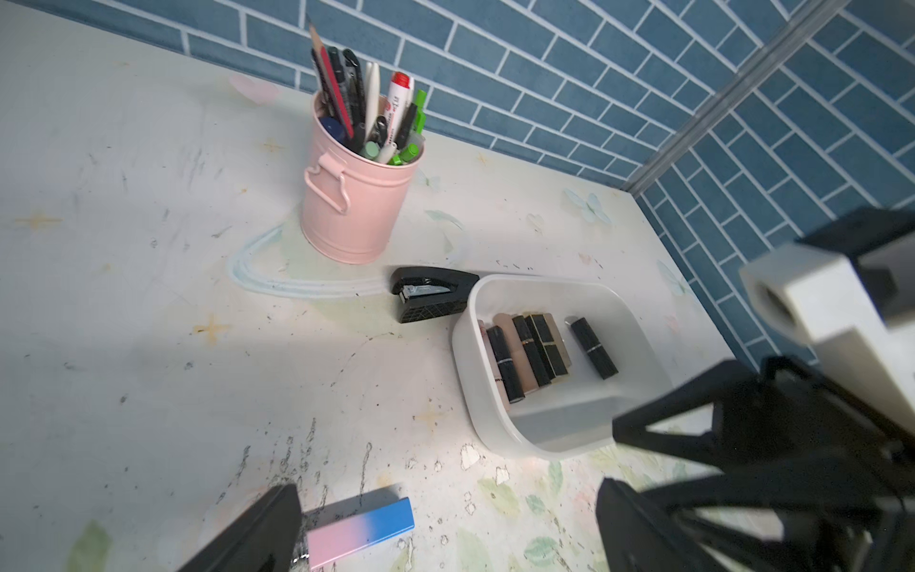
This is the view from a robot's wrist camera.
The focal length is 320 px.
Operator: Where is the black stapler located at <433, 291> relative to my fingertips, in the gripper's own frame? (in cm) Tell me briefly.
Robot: Move 1.4 cm left, 4.8 cm down and 23.8 cm forward.
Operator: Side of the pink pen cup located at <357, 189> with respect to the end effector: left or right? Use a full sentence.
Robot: To center on the pink pen cup located at <357, 189>, the arm must translate left.
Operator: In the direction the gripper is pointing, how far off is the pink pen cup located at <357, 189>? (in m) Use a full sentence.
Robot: Only counting the approach direction, the pink pen cup located at <357, 189> is forward of the fingertip plane by 0.205 m.
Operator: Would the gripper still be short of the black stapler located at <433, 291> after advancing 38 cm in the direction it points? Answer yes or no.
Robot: no
